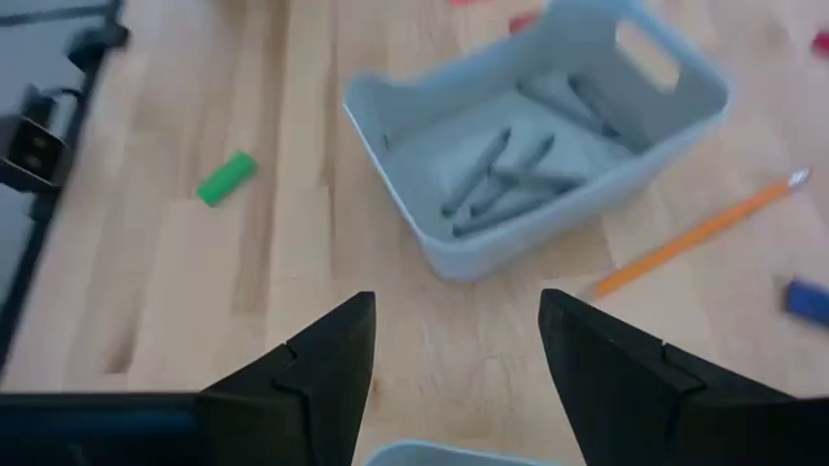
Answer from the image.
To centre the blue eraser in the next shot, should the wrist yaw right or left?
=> Right.
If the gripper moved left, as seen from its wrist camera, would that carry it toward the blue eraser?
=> No.
